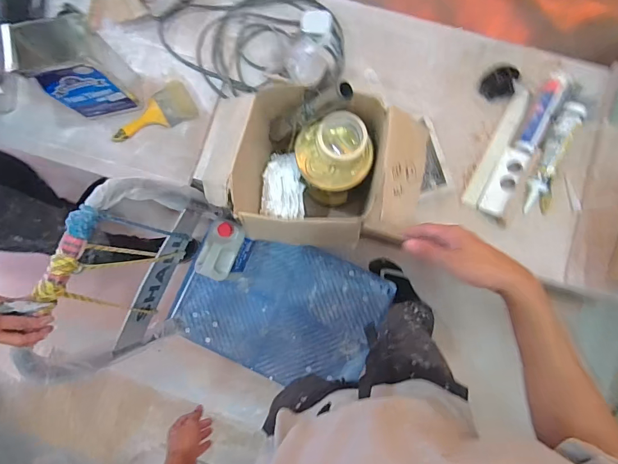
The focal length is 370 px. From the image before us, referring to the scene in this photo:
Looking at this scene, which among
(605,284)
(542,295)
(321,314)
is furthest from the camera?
(321,314)

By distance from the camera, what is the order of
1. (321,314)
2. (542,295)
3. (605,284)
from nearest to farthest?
(542,295), (605,284), (321,314)

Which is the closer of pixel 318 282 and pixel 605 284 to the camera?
pixel 605 284

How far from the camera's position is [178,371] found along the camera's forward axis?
153.6 cm

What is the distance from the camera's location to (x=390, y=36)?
0.989m

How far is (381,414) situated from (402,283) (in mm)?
1049

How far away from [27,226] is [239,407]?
3.233 ft

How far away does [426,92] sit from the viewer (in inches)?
37.59

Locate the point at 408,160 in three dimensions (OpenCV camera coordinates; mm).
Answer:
(197, -139, 717)

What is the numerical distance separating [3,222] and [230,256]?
526mm

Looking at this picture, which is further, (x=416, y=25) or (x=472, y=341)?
(x=472, y=341)

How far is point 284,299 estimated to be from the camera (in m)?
1.308

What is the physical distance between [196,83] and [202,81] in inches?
0.73

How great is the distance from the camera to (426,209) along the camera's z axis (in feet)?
3.141

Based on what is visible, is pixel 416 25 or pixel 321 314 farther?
pixel 321 314

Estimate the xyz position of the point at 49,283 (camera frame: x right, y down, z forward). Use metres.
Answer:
(-0.444, 0.088, 0.669)

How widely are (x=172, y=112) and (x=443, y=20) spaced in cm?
83.9

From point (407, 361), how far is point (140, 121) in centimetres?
87.8

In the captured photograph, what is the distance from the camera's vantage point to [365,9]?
101.3cm

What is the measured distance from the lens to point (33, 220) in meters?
0.935

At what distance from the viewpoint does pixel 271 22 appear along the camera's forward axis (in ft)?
3.293

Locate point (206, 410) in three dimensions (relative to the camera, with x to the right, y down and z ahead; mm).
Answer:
(-404, 713, 1517)
